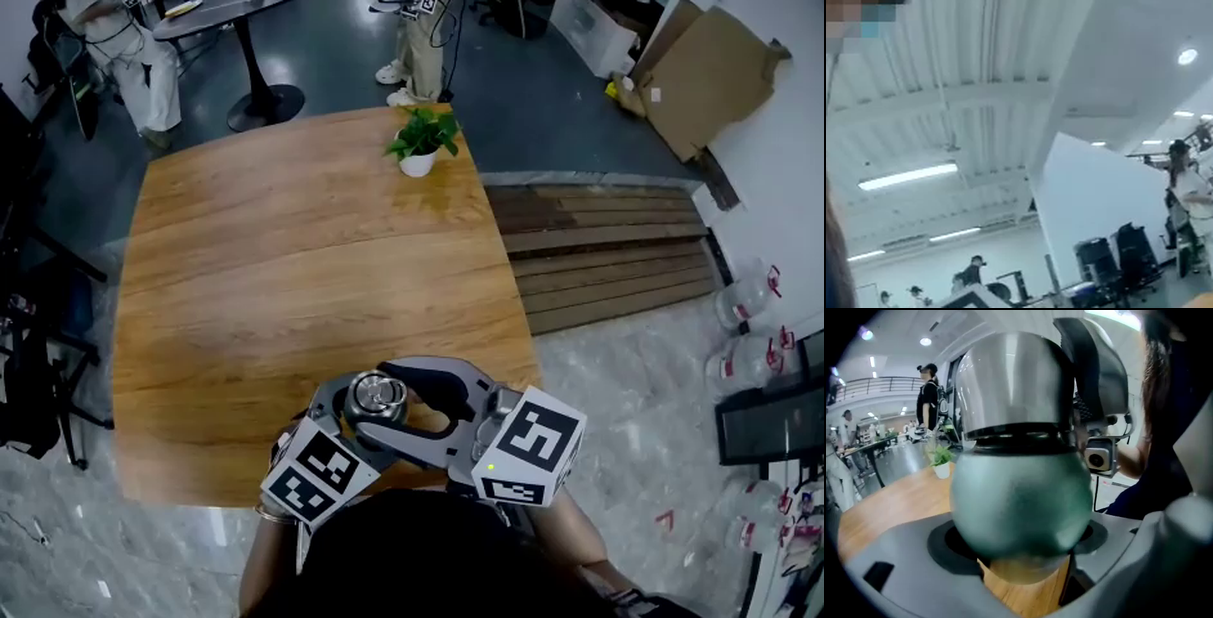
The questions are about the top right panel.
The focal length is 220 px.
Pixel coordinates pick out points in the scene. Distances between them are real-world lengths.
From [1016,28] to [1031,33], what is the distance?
14.0 cm

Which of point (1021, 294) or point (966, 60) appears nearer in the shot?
point (966, 60)

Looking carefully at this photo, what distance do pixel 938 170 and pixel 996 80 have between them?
123.4 centimetres

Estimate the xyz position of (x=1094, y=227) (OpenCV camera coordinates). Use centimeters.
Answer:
(111.9, 110.8, 311.0)

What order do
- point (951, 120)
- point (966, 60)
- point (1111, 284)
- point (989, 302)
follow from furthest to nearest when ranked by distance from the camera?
point (951, 120), point (966, 60), point (1111, 284), point (989, 302)

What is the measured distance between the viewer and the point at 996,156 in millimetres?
3303

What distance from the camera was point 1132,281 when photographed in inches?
99.50

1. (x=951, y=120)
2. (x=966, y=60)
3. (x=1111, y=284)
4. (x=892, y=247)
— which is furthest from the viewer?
(x=892, y=247)

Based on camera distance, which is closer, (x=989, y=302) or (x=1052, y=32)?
(x=989, y=302)

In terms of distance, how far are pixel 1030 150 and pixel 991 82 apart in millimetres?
1208

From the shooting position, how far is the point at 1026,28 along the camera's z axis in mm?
1810

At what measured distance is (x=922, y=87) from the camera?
2113 mm

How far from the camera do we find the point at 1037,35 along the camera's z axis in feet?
6.15

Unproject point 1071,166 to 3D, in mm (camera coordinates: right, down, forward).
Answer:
(832, 185, 3605)

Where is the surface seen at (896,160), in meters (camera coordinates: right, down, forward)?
(-1.547, 0.019, 2.855)

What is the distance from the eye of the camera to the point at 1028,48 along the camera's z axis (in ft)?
6.49

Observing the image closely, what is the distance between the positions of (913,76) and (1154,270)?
3872 mm

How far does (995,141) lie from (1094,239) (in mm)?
1980

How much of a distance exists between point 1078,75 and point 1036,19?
1.920 ft

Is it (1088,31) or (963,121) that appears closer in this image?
(1088,31)

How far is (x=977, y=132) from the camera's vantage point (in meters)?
2.82

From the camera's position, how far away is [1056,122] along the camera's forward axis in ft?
8.30

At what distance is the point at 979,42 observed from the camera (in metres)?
1.88
